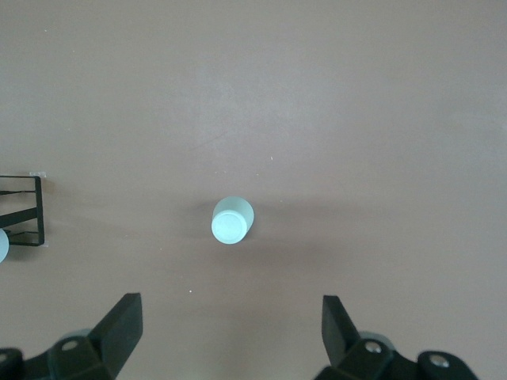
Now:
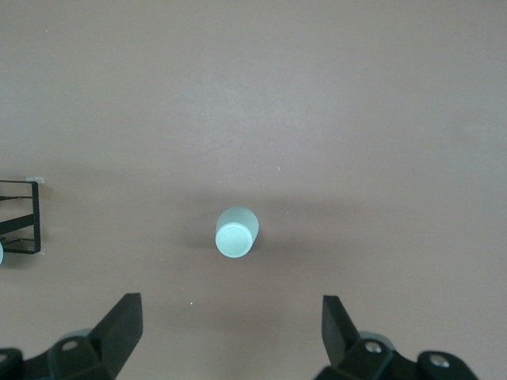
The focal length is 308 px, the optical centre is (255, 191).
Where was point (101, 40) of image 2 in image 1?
[99, 39]
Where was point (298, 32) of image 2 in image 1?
[287, 27]
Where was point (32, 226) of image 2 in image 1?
[35, 219]
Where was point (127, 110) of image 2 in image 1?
[124, 105]
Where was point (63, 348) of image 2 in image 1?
on the gripper
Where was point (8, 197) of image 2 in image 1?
[12, 191]
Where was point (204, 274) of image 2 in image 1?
[202, 263]
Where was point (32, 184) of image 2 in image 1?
[34, 178]
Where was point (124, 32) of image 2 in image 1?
[120, 30]
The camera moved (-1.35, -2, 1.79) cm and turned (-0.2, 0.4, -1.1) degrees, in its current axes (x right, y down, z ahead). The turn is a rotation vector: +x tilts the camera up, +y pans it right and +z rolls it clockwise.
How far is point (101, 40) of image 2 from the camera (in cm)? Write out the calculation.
In image 1: (99, 39)
Lens distortion: small
With the camera's turn undone = (99, 39) rotated by (0.2, -0.4, 1.1) degrees = (99, 34)
Disparity in y = 34 - 40 = -6 px, too small to triangulate
Depth by eye ≈ 51.0 cm
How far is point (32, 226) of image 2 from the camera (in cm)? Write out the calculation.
In image 1: (35, 219)
Lens distortion: small
With the camera's turn undone = (35, 219) rotated by (0.2, -0.4, 1.1) degrees = (31, 214)
Disparity in y = 214 - 226 = -12 px
Pixels from centre = 214 - 191 = 23 px
Depth = (focal length * move down - pixels from centre * move ahead) / disparity = (308 * (-2) - 23 * 1.79) / (-12) = (-616 - 41.17) / (-12) = -657.17 / (-12) = 54.8 cm
